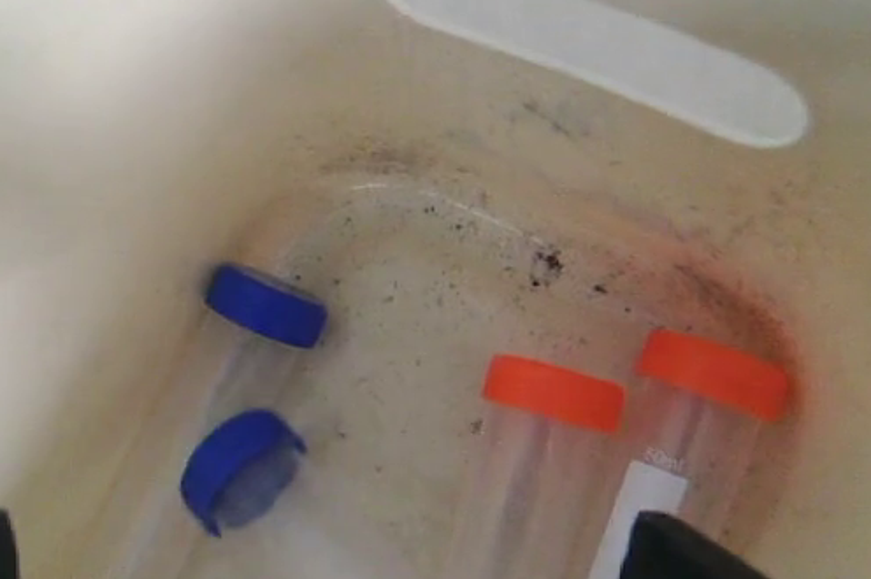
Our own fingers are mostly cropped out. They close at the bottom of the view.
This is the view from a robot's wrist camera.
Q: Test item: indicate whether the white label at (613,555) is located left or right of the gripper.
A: right
